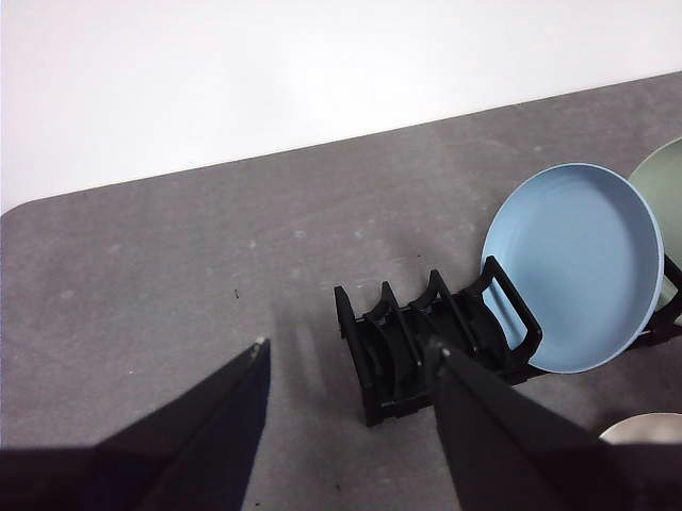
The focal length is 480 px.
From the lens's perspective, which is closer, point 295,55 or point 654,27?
point 295,55

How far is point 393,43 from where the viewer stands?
73.9 centimetres

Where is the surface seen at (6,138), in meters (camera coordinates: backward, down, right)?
(-0.686, -0.167, -0.485)

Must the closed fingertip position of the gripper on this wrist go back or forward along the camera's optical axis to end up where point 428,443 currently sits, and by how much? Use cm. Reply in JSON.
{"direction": "forward", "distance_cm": 34.4}

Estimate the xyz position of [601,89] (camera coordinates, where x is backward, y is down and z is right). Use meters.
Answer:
(-0.882, -0.302, 0.457)

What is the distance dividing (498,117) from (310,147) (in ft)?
1.087

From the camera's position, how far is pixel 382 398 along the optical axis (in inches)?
18.89

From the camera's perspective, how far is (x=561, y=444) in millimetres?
77

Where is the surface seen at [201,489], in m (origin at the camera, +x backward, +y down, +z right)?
(-0.085, 0.041, -0.026)

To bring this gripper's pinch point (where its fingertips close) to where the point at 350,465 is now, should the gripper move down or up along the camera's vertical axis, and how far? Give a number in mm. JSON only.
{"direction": "down", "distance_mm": 168}

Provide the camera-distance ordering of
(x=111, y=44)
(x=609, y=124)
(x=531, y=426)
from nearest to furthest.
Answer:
(x=531, y=426), (x=111, y=44), (x=609, y=124)

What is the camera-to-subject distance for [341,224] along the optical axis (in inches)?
27.11

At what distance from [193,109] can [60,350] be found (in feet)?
1.257

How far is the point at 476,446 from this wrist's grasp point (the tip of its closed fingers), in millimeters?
38

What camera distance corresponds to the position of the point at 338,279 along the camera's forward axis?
2.027 feet

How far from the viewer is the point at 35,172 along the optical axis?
733mm

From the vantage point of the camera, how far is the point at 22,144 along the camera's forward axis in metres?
0.697

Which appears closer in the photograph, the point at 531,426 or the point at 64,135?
the point at 531,426

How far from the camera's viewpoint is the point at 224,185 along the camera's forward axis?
764 millimetres

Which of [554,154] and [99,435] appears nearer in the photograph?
[99,435]

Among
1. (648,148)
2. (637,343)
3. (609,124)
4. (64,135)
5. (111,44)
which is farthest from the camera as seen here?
(609,124)

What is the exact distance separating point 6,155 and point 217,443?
2.606 ft

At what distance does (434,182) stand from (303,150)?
232mm

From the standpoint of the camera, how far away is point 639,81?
2.930 feet

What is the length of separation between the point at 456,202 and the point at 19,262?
618 millimetres

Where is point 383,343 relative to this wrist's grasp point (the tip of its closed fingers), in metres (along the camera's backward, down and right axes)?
(-0.394, 0.064, 0.035)

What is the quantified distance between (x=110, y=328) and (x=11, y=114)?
34.2cm
